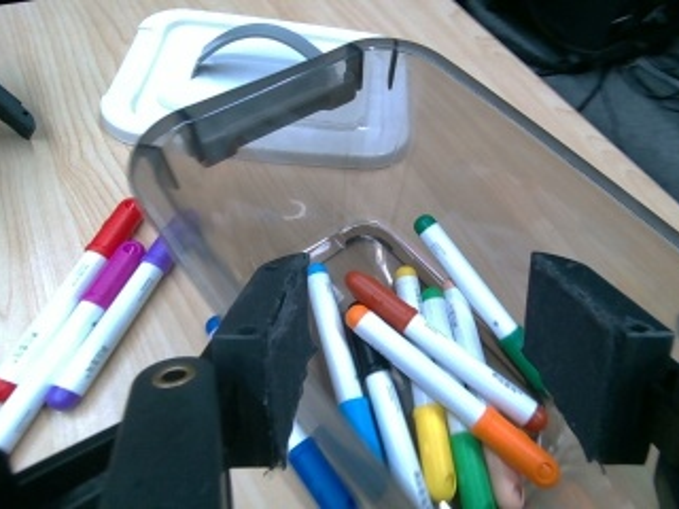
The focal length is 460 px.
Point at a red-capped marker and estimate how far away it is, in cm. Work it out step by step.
Location: (506, 397)
Endpoints: (347, 273), (543, 425)
Span in pixels = sqrt((543 - 347)^2 + (425 - 273)^2) = 248 px
True span: about 13.4 cm
Depth = focal length * true span / span in pixels = 460 * 13.4 / 248 = 24.9 cm
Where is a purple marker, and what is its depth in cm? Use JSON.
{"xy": [71, 382], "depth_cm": 23.6}
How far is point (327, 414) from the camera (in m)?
0.131
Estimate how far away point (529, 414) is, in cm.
23.7
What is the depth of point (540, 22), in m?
1.530
